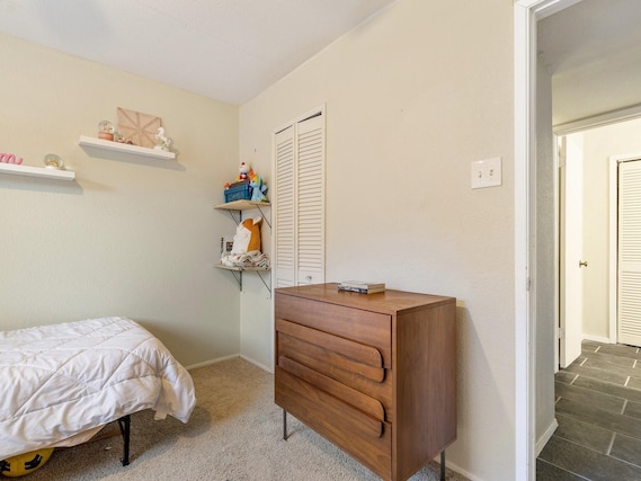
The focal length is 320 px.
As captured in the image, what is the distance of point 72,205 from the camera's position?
232cm

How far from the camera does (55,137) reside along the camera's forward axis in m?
2.26

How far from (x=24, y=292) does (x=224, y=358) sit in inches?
64.0

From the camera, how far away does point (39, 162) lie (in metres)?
2.21

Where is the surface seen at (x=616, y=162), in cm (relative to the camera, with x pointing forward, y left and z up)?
(350, -328, 86)

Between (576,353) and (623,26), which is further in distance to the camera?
(576,353)

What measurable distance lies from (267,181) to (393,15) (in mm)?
1547

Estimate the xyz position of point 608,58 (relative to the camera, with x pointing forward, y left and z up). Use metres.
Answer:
(1.86, -1.69, 1.07)

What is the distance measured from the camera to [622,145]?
3488mm

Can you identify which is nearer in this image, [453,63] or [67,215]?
[453,63]

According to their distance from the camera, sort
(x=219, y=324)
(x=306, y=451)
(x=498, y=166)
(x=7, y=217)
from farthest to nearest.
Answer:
(x=219, y=324) → (x=7, y=217) → (x=306, y=451) → (x=498, y=166)

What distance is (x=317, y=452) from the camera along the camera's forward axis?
169 cm

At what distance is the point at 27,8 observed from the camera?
72.0 inches

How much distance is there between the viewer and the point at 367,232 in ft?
6.39

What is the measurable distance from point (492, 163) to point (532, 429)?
1.13 metres

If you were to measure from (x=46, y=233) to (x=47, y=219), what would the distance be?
0.34 feet

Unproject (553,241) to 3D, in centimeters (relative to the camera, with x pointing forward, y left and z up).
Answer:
(200, -147, -1)

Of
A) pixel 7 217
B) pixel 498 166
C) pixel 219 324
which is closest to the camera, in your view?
pixel 498 166

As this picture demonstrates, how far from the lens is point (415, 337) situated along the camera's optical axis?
125cm

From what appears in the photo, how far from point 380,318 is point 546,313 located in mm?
1284

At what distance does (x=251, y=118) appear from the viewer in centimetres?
303

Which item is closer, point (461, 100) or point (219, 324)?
point (461, 100)

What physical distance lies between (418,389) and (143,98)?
292 centimetres
